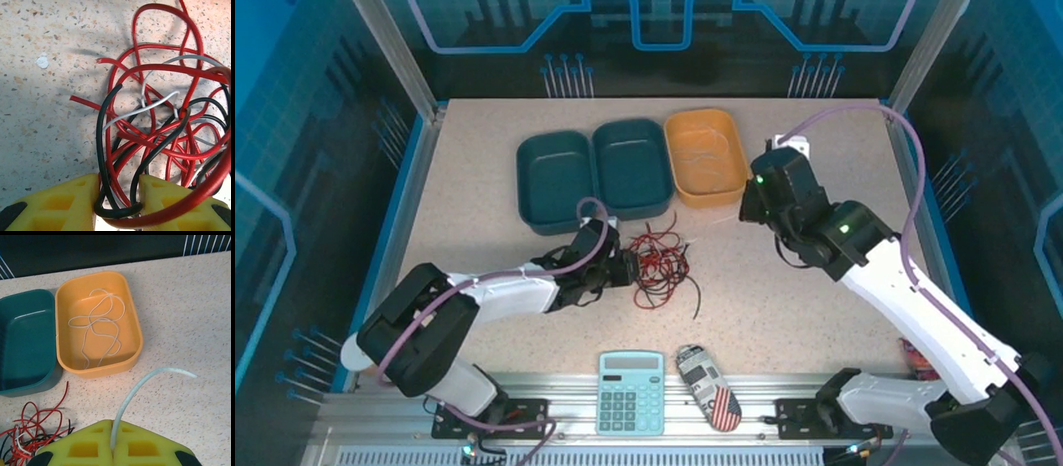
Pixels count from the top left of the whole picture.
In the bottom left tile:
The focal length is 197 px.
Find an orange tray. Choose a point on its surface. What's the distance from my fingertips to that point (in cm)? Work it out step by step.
Where the fingertips would meet: at (113, 430), depth ≈ 9.3 cm
Orange tray: at (131, 320), depth ≈ 41.8 cm
Ahead = object depth - fingertip depth = 41.8 - 9.3 = 32.5 cm
Right of the fingertips ≈ 4.4 cm
Down from the fingertips ≈ -11.4 cm
Straight-line distance = sqrt(ahead^2 + right^2 + down^2) = sqrt(32.5^2 + 4.4^2 + (-11.4)^2) = 34.7 cm
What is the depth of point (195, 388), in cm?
36.9
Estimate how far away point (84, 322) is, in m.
0.47
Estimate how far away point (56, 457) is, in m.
0.06
